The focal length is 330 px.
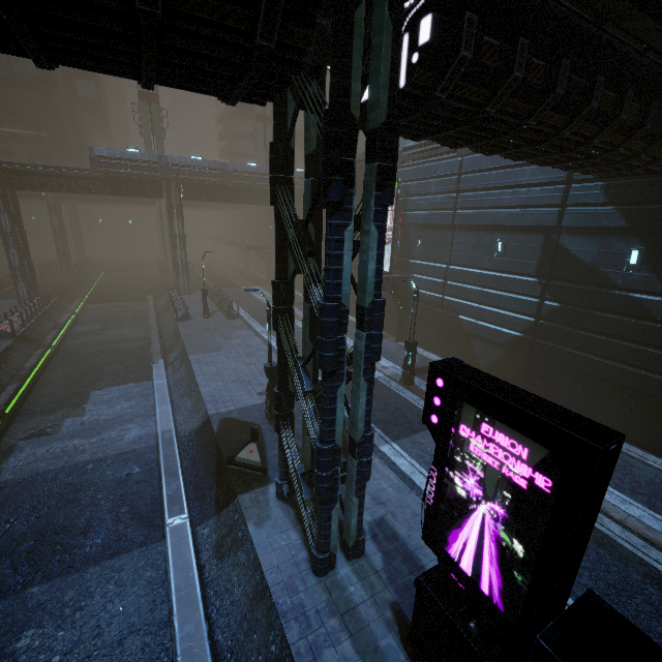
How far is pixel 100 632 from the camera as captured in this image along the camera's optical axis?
7633 mm

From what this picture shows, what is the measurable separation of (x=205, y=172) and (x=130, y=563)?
1370 inches

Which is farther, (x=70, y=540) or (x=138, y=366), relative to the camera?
(x=138, y=366)

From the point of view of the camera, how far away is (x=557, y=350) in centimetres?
1532

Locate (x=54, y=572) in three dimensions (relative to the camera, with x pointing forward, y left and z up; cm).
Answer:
(888, 743, -648)

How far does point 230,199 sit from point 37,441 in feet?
97.2

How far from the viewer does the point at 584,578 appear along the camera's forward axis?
8102 millimetres

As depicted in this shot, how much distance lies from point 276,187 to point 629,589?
41.1ft

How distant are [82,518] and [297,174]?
37.6 meters

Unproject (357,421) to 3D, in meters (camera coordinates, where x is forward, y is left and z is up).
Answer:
(7.05, -0.56, -1.93)

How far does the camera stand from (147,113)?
128 feet

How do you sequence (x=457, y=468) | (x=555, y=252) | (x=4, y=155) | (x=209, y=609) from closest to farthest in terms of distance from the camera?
1. (x=457, y=468)
2. (x=209, y=609)
3. (x=555, y=252)
4. (x=4, y=155)

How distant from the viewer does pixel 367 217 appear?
5.89 m

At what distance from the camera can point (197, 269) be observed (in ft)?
189

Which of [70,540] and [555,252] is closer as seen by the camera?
[70,540]

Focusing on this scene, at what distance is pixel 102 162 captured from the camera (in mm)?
30234

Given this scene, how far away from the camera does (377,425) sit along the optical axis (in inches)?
554

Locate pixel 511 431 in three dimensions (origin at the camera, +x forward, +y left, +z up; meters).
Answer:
(4.12, -2.25, -1.25)

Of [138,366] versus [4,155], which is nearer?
[138,366]

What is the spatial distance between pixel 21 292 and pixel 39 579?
105 feet

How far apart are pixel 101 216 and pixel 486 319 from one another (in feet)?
297

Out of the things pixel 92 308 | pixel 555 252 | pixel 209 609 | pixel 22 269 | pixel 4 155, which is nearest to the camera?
pixel 209 609

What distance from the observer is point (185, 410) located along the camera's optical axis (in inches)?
641
